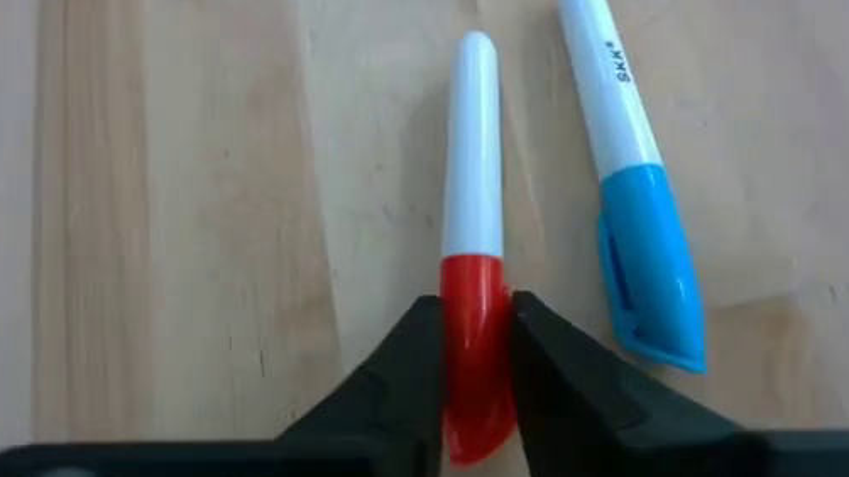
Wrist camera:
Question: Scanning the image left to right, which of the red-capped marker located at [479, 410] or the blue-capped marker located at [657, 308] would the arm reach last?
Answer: the blue-capped marker

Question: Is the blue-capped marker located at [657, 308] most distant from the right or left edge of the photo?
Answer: left

